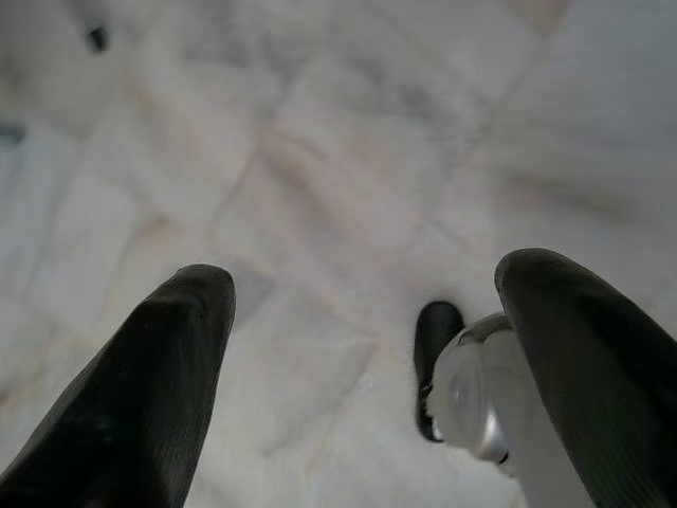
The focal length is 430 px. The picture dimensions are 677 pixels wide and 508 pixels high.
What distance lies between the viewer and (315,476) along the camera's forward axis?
0.631m

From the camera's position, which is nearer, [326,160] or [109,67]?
[326,160]

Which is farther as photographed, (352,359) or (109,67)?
(109,67)

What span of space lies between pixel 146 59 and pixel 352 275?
1.908 feet

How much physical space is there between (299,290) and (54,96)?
65.8 cm

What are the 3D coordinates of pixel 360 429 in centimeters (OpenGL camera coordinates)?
(2.4, -25.6, -62.2)

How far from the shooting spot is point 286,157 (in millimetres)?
650

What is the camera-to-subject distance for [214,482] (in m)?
0.656

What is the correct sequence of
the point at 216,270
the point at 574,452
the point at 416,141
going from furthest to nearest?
1. the point at 416,141
2. the point at 216,270
3. the point at 574,452

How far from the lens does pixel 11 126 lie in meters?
0.851

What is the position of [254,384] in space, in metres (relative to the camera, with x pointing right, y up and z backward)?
(-0.135, -0.200, -0.649)

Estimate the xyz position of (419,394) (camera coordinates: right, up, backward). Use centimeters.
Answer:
(10.7, -20.0, -60.5)

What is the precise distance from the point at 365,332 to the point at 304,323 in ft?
0.303

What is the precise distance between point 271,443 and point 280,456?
2.3 cm

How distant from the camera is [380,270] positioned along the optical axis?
2.048ft

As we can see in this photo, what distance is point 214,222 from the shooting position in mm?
669

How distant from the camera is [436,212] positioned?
61.4 cm

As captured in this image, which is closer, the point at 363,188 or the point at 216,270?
the point at 216,270

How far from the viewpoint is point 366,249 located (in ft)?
2.060

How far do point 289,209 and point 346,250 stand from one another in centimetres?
10.7

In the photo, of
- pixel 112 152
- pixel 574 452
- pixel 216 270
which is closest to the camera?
pixel 574 452

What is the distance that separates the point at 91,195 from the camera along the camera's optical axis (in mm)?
792

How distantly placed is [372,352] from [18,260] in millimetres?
687
